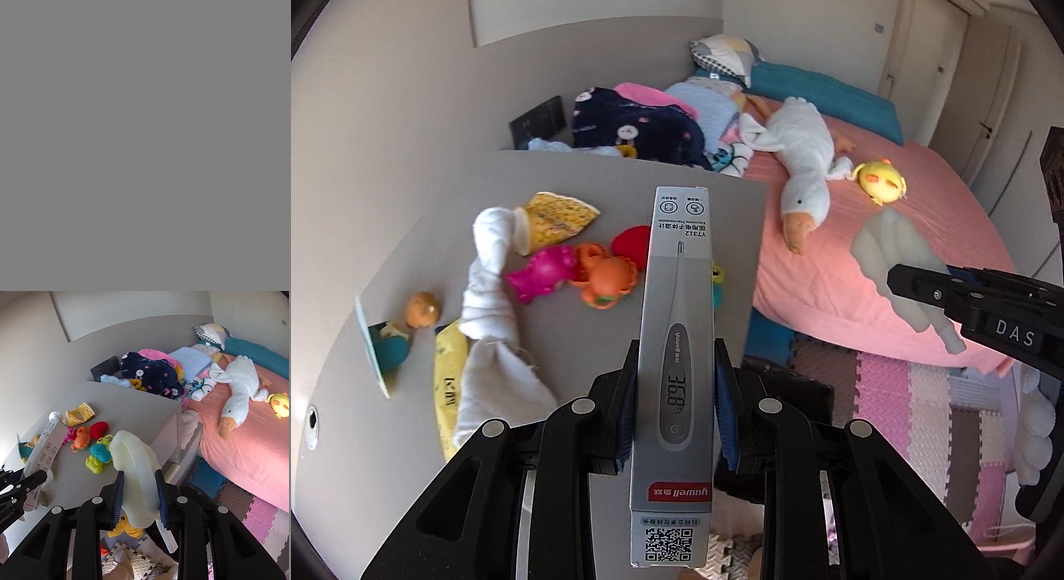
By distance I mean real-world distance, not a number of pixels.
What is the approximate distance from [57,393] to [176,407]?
51.2 cm

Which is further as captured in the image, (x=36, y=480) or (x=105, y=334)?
(x=105, y=334)

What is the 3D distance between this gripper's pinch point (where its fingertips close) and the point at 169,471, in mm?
455

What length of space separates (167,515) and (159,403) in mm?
312

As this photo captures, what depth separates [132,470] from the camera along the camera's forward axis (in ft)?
0.364

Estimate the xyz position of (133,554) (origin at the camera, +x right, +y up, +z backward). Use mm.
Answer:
(-60, -769, -625)

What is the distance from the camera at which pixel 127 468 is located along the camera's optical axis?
4.48 inches

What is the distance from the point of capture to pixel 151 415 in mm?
326

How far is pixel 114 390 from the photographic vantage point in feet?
1.466

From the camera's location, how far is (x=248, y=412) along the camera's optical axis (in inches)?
24.05

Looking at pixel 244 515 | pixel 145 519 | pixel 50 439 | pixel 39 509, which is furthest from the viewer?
pixel 244 515

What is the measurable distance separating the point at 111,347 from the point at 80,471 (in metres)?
0.649

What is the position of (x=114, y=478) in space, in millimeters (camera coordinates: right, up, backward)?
(-55, -78, -239)

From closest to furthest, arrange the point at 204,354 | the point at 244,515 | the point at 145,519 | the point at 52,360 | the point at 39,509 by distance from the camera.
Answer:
the point at 145,519 → the point at 39,509 → the point at 52,360 → the point at 244,515 → the point at 204,354

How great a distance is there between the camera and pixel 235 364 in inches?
27.93

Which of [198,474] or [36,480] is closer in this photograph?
[36,480]

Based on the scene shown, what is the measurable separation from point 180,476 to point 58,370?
80.8cm

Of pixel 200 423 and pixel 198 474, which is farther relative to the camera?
pixel 198 474

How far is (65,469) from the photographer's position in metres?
0.269

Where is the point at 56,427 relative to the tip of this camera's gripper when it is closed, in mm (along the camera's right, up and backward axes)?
(-120, 53, -36)

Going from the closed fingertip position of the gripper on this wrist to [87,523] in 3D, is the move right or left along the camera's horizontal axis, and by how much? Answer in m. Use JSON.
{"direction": "left", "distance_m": 0.025}

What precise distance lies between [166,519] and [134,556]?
35.93 inches

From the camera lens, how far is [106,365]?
0.628 meters

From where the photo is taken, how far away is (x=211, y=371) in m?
0.767

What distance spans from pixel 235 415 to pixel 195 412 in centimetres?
21.6

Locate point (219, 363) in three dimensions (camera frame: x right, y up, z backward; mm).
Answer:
(710, 681, -1014)

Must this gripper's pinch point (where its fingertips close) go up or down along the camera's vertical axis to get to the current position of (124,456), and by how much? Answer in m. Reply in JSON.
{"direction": "up", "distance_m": 0.022}
